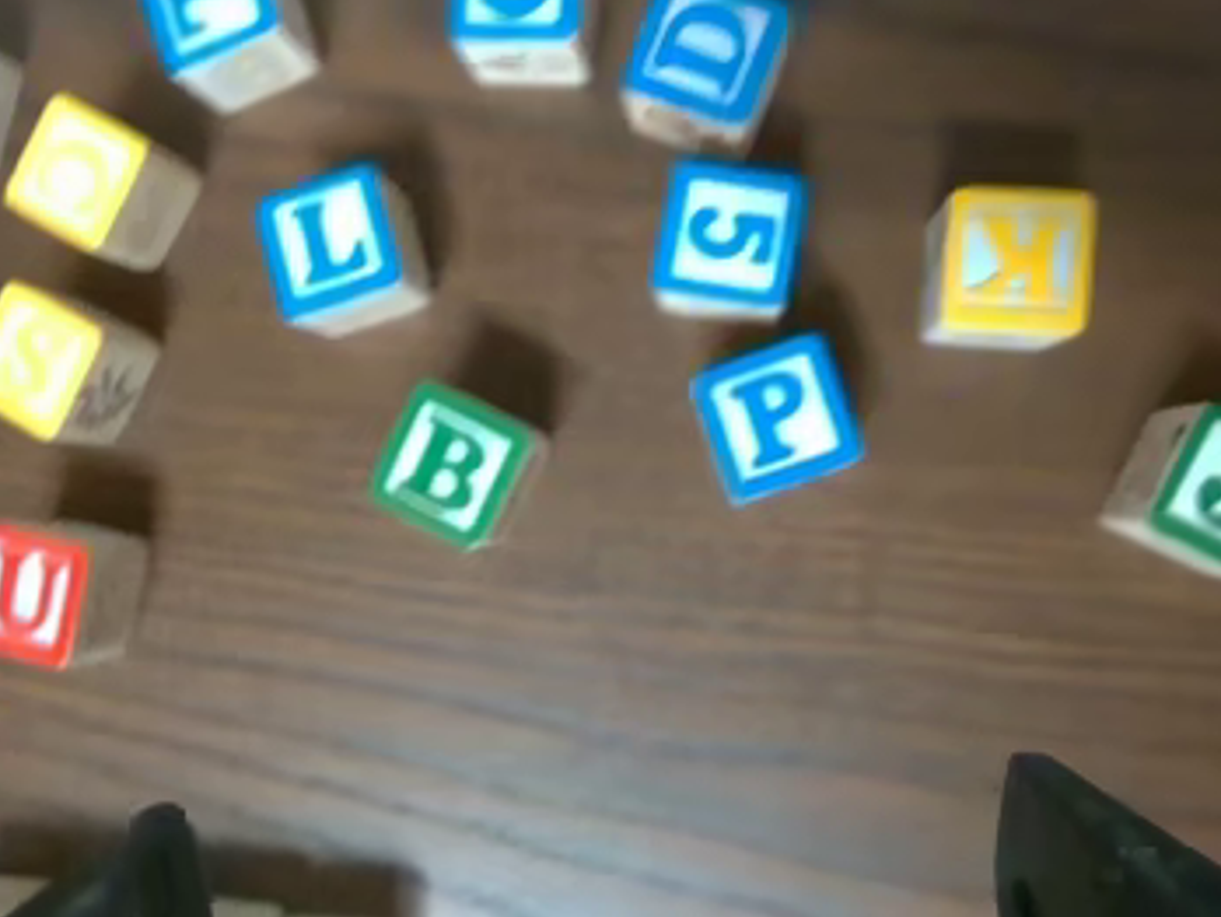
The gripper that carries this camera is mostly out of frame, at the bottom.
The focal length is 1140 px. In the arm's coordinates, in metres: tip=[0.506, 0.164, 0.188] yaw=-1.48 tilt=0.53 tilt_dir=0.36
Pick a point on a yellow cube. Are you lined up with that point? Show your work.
Yellow cube: at (61, 365)
Spot straight below the gripper: (685, 662)
Error right in the picture ≈ -0.150 m
Error up in the picture ≈ 0.072 m
Picture right, in the arm's axes = (cos(yaw), sin(yaw)) = (cos(-1.48), sin(-1.48)) = (0.091, -0.996)
Picture up, in the arm's axes = (-sin(yaw), cos(yaw)) = (0.996, 0.091)
Move = error right * picture right + error up * picture up = -0.150 * (0.091, -0.996) + 0.072 * (0.996, 0.091) = (0.058, 0.156) m
New position = tip + move = (0.506, 0.164) + (0.058, 0.156) = (0.564, 0.320) m
Length of the move = sqrt(0.058^2 + 0.156^2) = 0.166 m
Lined up (within 0.02 m)? 0.166 >= 0.02, so no
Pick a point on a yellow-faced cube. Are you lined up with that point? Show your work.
Yellow-faced cube: at (1009, 236)
Spot straight below the gripper: (685, 662)
Error right in the picture ≈ 0.072 m
Error up in the picture ≈ 0.096 m
Picture right, in the arm's axes = (cos(yaw), sin(yaw)) = (cos(-1.48), sin(-1.48)) = (0.091, -0.996)
Picture up, in the arm's axes = (-sin(yaw), cos(yaw)) = (0.996, 0.091)
Move = error right * picture right + error up * picture up = 0.072 * (0.091, -0.996) + 0.096 * (0.996, 0.091) = (0.102, -0.063) m
New position = tip + move = (0.506, 0.164) + (0.102, -0.063) = (0.608, 0.101) m
Length of the move = sqrt(0.102^2 + (-0.063)^2) = 0.120 m
Lined up (within 0.02 m)? 0.120 >= 0.02, so no
